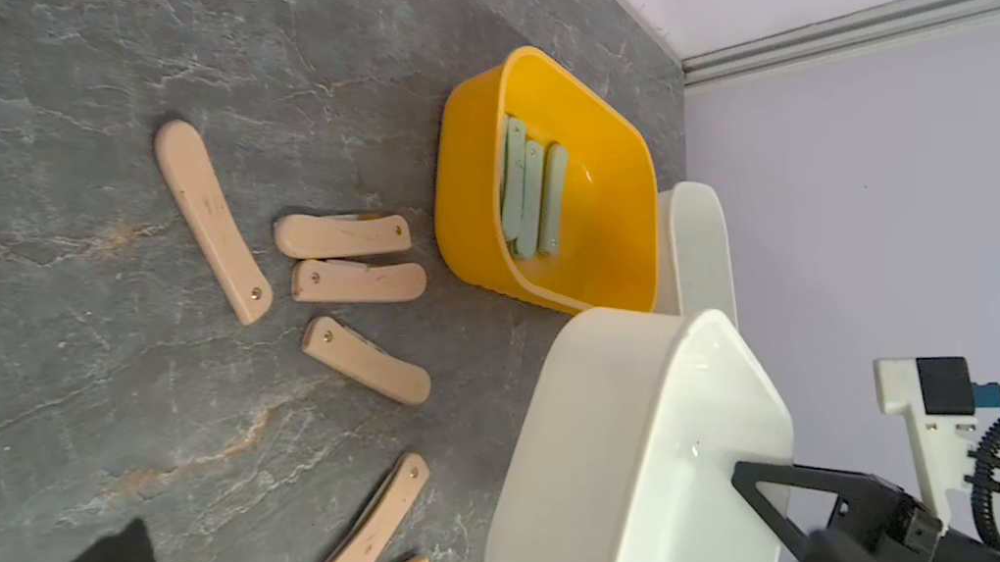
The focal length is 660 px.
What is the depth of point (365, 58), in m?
0.43
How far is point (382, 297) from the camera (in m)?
0.41
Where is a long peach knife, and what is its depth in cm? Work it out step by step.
Pixel: (186, 168)
Edge pixels: (167, 122), (256, 319)
Size in the image = sqrt((256 - 167)**2 + (319 - 122)**2) = 216 px
Real size ~ 10.0 cm
Distance from the camera = focal length * real size / size in the image = 660 * 10.0 / 216 = 30.6 cm
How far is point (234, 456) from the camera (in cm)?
32.8
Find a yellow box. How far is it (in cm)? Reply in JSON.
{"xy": [605, 266], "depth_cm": 59.8}
